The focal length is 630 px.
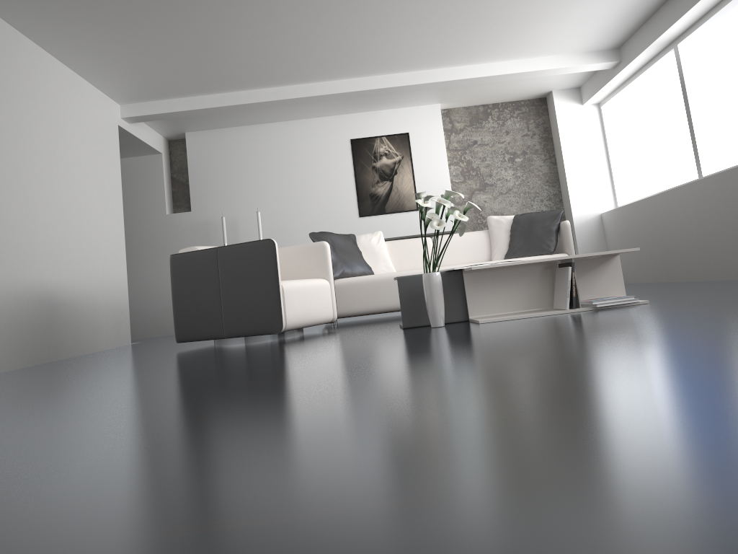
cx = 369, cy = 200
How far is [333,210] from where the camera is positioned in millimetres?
7908

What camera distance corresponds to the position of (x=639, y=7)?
5.76 meters

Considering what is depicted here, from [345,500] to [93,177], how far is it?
18.8 ft

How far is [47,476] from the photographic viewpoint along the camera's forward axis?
107 centimetres

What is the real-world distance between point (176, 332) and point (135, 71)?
273 centimetres

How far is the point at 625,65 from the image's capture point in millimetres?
6698

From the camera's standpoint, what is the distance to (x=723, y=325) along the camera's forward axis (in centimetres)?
210

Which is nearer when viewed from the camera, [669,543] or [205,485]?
[669,543]

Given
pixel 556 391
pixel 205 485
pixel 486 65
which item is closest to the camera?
pixel 205 485

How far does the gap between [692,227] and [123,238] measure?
5.44 metres

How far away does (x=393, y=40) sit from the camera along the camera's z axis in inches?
231

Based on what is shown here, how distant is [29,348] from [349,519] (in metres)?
4.52

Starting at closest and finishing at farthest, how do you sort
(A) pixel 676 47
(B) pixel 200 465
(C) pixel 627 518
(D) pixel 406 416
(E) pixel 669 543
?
(E) pixel 669 543 < (C) pixel 627 518 < (B) pixel 200 465 < (D) pixel 406 416 < (A) pixel 676 47

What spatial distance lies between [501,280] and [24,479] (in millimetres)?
3092

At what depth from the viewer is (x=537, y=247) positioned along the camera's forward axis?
560 centimetres

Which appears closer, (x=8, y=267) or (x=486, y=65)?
(x=8, y=267)

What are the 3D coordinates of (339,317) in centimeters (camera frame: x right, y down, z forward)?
(-25, 98, 532)

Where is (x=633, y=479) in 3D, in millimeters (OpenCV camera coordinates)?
(301, 316, 721)

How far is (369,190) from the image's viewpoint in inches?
312

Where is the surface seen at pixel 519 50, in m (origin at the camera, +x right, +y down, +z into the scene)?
(1.54, -1.54, 6.52)

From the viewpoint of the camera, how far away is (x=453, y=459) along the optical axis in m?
0.89

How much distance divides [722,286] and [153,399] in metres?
3.96

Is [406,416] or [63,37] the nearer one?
[406,416]
